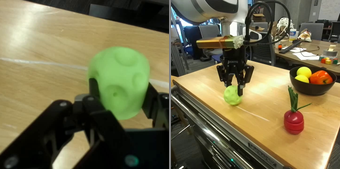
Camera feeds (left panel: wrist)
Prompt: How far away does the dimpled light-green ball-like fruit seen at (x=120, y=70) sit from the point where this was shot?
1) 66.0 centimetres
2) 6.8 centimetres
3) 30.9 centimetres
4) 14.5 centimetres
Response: 4)

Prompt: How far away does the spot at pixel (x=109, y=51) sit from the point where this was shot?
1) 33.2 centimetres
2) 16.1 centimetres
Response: 2)

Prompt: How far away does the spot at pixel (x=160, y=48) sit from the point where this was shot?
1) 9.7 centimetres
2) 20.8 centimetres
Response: 2)

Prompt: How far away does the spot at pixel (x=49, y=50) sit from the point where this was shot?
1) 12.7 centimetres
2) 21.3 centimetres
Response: 2)

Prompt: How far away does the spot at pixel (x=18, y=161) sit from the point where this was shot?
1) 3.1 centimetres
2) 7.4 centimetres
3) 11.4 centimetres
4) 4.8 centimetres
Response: 2)

